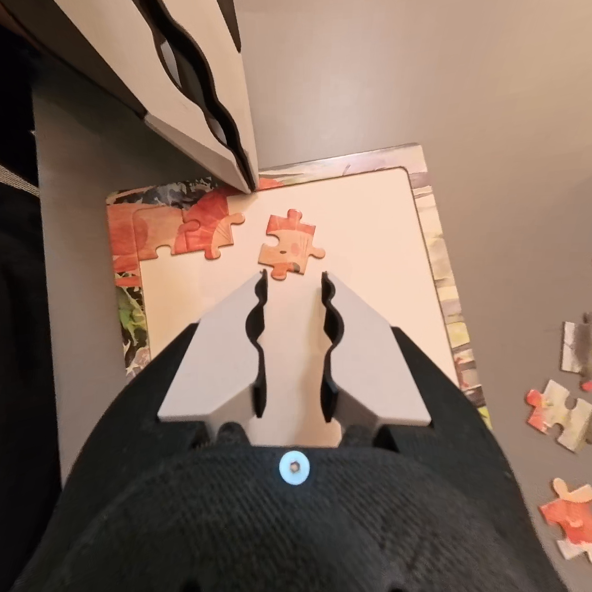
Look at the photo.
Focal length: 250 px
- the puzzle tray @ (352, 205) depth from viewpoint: 6.7 in
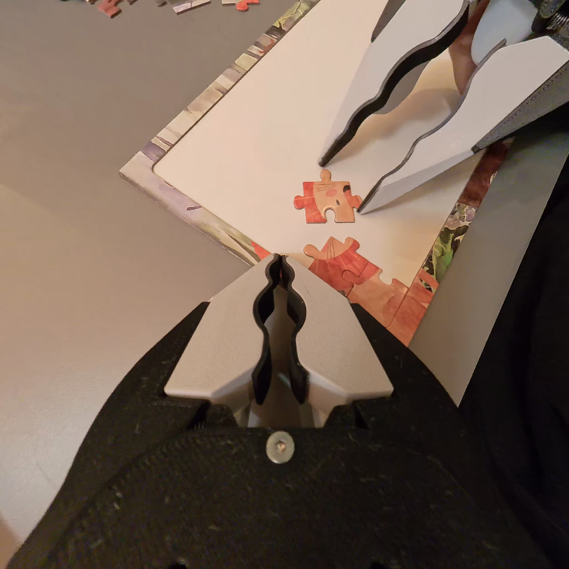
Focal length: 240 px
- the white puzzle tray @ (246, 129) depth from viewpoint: 6.9 in
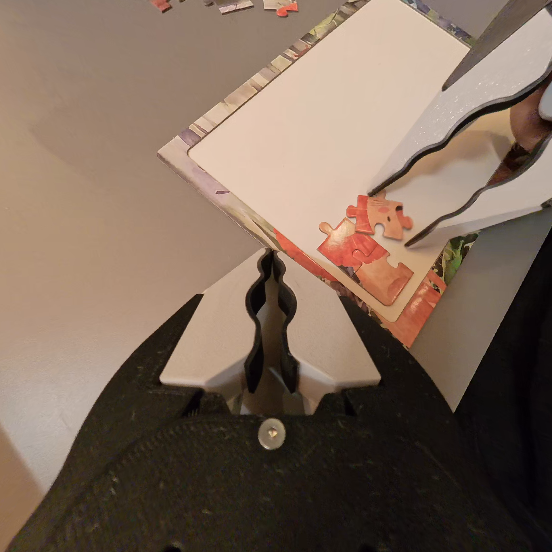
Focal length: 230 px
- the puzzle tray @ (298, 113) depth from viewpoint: 7.4 in
